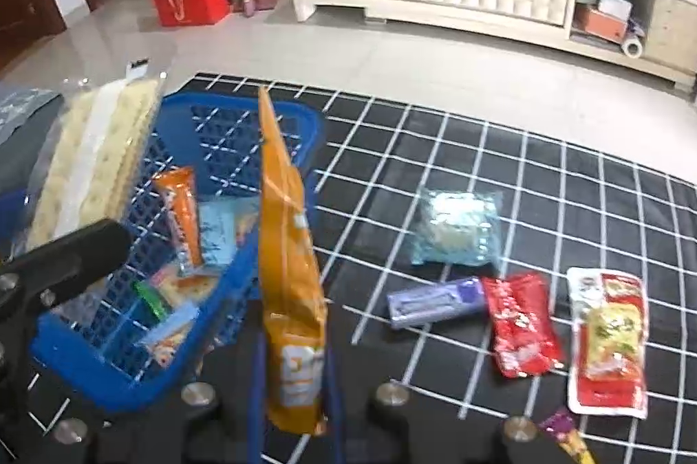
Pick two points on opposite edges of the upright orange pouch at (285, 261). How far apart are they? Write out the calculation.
Actual size ≈ 1.5 cm
Opposite edges: (258, 263), (317, 260)
Apparent size = sqrt((317 - 258)^2 + (263 - 260)^2) = 59 px
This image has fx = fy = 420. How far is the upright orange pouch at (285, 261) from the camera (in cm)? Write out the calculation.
Depth = focal length * actual size / apparent size = 420 * 1.5 / 59 = 10.7 cm
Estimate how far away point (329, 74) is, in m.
1.413
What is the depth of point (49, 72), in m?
2.033
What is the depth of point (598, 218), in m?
0.352
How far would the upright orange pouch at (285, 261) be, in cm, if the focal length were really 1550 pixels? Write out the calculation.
Depth = focal length * actual size / apparent size = 1550 * 1.5 / 59 = 39.4 cm
